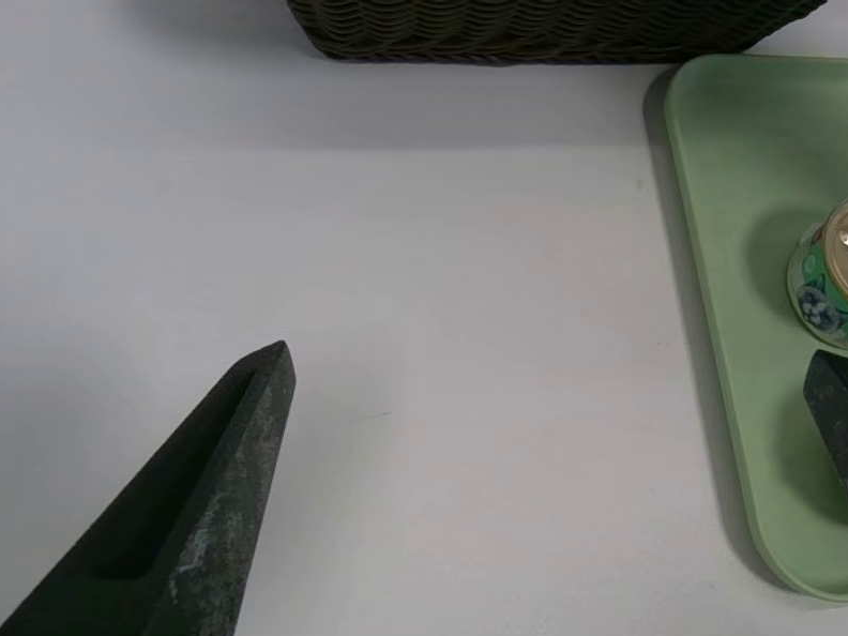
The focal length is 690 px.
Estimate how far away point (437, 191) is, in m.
0.316
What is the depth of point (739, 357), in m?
0.310
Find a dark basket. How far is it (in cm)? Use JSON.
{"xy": [406, 30], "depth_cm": 30.6}
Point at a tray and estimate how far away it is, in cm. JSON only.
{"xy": [801, 132], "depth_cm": 35.7}
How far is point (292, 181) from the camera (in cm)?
30.6
